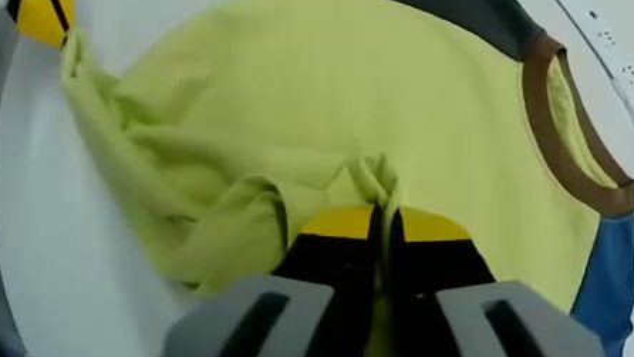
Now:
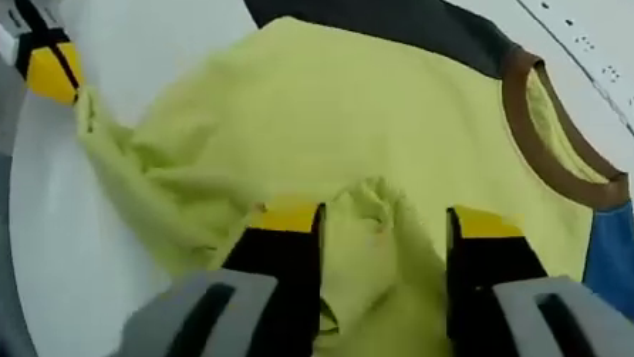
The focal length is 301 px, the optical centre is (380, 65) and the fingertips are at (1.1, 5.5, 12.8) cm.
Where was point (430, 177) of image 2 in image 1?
[437, 160]
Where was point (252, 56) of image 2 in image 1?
[257, 7]
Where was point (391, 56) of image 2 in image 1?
[408, 22]
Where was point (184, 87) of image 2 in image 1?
[179, 37]
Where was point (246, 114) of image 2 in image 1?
[245, 68]
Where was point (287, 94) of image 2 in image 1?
[292, 52]
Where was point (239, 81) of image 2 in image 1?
[241, 33]
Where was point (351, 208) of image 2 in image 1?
[350, 187]
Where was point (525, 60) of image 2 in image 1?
[548, 46]
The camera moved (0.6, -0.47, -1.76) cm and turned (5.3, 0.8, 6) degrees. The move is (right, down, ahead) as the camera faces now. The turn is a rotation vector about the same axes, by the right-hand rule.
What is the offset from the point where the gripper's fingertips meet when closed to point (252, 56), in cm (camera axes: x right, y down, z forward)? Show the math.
Same point in image 1: (257, 7)
Lens distortion: small
Corrected for the turn = (257, 7) rotated by (-5.3, -0.8, -6) degrees = (250, 48)
Disparity in y = 48 - 56 = -8 px, too small to triangulate
Depth ≈ 19.1 cm
Right of the camera ≈ -8.7 cm
Down from the camera ≈ -0.6 cm
From the fingertips = (right, down, depth) - fingertips = (-8.7, -0.6, 19.1) - (1.1, 5.5, 12.8) = (-9.8, -6.1, 6.3) cm
Between the fingers? no
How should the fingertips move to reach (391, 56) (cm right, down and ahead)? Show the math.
Same point in image 1: (408, 22)
Lens distortion: small
Corrected for the turn = (408, 22) rotated by (-5.3, -0.8, -6) degrees = (400, 48)
Disparity in x = 400 - 391 = 9 px, too small to triangulate
Depth ≈ 21.8 cm
Right of the camera = (x - centre x) · depth / focal length = (391 - 380) · 21.8 / 301 = 0.8 cm
Down from the camera = (y - centre y) · depth / focal length = (56 - 65) · 21.8 / 301 = -0.7 cm
From the fingertips = (right, down, depth) - fingertips = (0.8, -0.7, 21.8) - (1.1, 5.5, 12.8) = (-0.3, -6.2, 9.0) cm
Between the fingers? no
